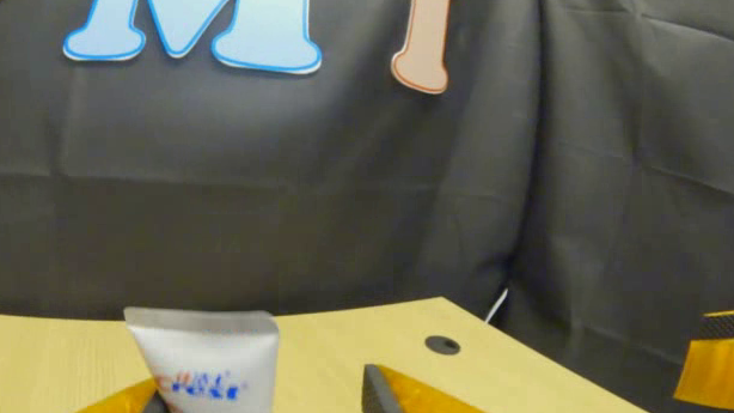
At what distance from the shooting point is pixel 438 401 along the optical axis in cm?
11.1

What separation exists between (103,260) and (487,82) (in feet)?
2.950

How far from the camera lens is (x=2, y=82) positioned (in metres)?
0.338

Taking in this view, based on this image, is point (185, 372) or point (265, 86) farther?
point (265, 86)

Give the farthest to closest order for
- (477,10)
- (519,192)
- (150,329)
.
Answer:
(519,192), (477,10), (150,329)

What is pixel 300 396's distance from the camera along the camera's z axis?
359mm

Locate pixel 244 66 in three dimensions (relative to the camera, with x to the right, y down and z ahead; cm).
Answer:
(-18.1, -25.1, 54.0)

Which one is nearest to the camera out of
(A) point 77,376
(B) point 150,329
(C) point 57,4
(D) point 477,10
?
(B) point 150,329

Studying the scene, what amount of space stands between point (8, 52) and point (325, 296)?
0.740 m

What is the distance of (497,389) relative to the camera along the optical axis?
421 mm

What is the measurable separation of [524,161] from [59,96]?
1.043 meters

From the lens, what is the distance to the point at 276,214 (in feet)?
2.032

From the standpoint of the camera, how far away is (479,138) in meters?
0.864

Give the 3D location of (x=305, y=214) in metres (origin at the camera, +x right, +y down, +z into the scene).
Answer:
(-0.105, 0.016, 0.648)

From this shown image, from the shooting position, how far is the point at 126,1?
42.0cm

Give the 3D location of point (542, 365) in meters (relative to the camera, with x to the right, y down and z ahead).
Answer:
(0.283, 0.264, 0.497)

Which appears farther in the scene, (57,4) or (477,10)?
(477,10)

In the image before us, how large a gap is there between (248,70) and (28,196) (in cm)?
41.0

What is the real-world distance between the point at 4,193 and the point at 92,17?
0.336 meters

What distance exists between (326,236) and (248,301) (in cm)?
19.2

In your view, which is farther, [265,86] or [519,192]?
[519,192]

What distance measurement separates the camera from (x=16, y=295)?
1.296ft

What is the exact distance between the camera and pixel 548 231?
915 millimetres
